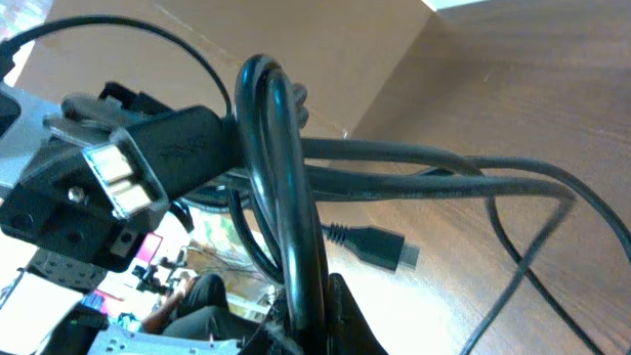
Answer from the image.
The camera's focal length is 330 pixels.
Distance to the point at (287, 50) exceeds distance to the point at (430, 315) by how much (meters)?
0.410 m

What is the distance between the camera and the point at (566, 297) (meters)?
0.330 m

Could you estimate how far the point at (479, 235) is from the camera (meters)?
0.447 m

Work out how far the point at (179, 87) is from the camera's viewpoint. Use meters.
0.841 m

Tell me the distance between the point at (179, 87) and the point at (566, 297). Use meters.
0.860 m

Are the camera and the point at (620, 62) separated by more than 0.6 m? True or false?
false

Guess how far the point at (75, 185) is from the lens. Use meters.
0.159 m

